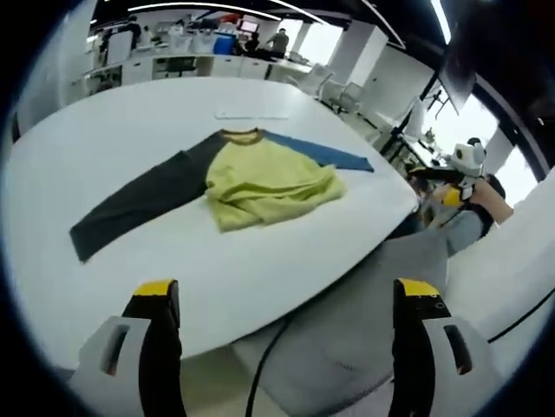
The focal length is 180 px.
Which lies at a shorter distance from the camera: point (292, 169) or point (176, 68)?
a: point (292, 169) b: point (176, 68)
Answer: a
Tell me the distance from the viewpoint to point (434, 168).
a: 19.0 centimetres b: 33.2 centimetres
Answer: b
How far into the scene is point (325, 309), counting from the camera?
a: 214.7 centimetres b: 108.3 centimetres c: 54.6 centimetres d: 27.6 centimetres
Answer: d
